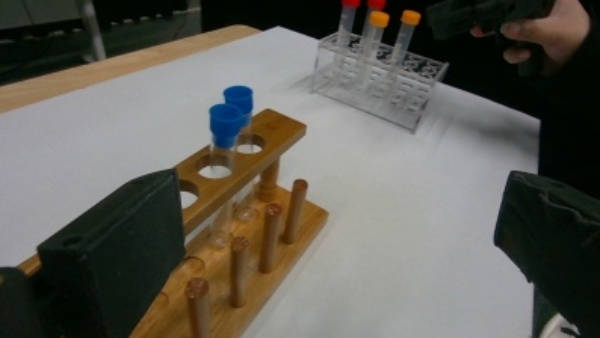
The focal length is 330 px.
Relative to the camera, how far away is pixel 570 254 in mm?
66

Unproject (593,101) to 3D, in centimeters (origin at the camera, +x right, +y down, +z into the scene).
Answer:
(34.5, -7.9, 37.5)

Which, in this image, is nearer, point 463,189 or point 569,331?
point 569,331

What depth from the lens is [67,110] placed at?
0.354m

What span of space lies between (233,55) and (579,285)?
1.753 feet

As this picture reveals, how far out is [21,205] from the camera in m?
0.253

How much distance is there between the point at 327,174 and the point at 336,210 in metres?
0.050

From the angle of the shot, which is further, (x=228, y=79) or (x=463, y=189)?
(x=228, y=79)

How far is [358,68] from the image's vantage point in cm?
45.1

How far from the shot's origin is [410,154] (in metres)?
0.376

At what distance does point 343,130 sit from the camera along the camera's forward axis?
0.397 m

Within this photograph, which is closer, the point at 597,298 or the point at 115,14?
the point at 597,298

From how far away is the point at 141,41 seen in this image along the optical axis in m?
2.017

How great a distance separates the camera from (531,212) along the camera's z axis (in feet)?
0.247

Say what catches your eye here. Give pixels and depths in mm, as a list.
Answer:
- wooden rack (280, 132): 225 mm

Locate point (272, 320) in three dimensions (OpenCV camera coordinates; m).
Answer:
(-0.017, 0.097, 0.210)

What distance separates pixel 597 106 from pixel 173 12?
2654 millimetres

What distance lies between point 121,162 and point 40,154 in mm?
70
